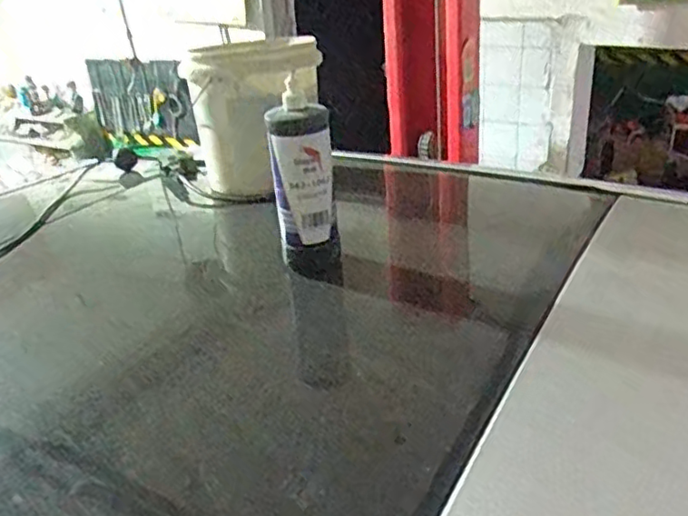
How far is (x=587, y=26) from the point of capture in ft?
8.619

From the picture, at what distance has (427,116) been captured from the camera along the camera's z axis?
8.099 feet

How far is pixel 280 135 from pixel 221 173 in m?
0.533

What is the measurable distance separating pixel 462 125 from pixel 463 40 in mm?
314

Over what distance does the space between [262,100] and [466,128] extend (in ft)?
4.622

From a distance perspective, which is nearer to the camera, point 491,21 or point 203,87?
point 203,87

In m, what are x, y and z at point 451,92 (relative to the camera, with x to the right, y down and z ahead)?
(0.404, -0.622, 2.381)

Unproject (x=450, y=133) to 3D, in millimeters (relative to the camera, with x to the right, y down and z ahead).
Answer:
(408, -478, 2429)

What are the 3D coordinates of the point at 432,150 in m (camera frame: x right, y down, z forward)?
(0.347, -0.421, 2.483)

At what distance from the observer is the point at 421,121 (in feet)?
8.158

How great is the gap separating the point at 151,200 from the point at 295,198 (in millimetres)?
1083

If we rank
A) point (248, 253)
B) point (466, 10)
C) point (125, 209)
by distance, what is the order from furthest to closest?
point (466, 10) → point (125, 209) → point (248, 253)

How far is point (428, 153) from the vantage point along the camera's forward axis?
8.157ft

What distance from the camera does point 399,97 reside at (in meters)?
2.462

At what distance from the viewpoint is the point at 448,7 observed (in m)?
2.249

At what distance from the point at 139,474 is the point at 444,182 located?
1798mm

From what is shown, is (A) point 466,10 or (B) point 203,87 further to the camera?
(A) point 466,10

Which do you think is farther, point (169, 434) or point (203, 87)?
point (203, 87)

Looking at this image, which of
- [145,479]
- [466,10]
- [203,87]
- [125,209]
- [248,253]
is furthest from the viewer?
[466,10]

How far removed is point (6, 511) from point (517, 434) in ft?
1.581

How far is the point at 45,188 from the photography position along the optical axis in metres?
2.039

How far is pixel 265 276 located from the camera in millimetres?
1385

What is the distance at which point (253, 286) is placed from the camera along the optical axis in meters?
1.387
